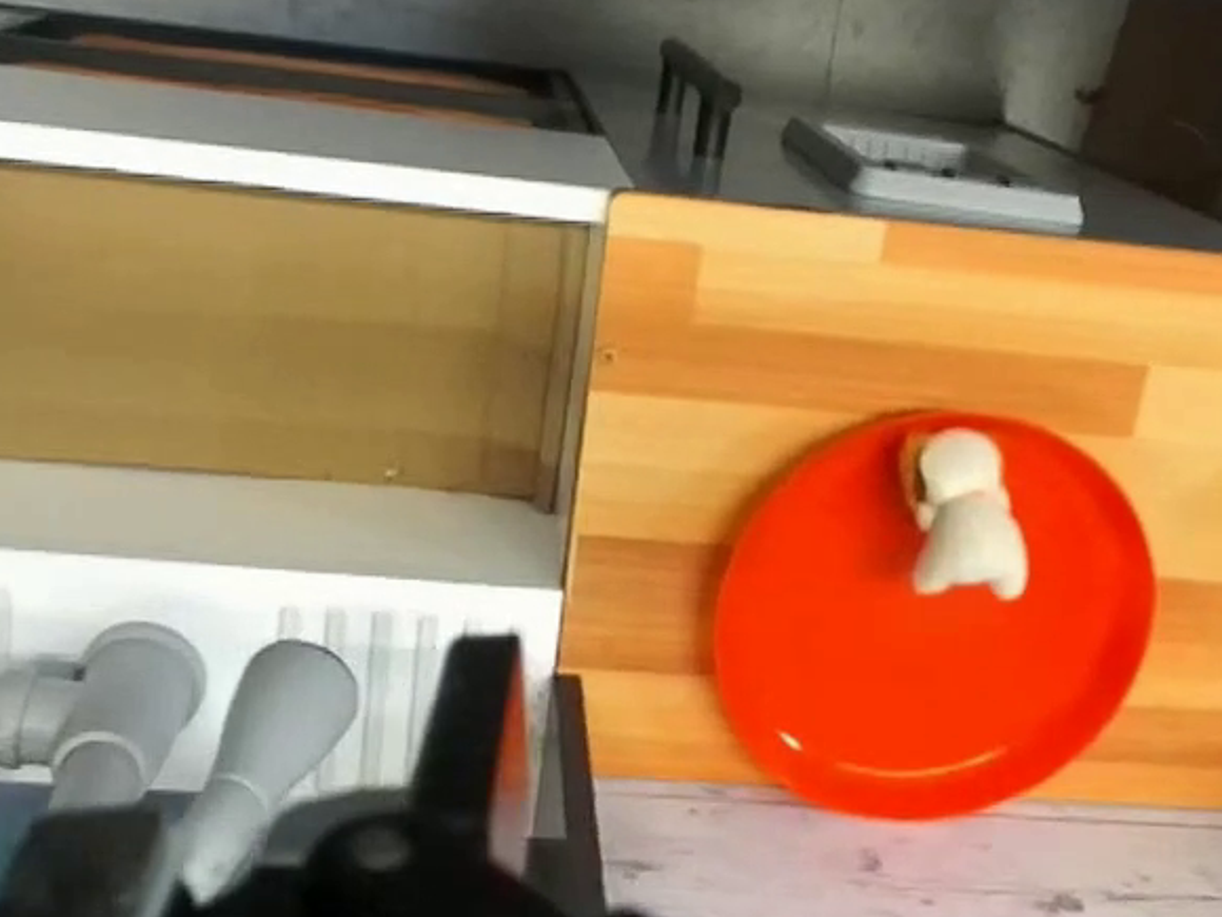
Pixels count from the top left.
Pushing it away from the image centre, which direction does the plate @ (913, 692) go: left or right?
Right
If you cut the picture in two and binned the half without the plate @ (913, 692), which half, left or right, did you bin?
Left
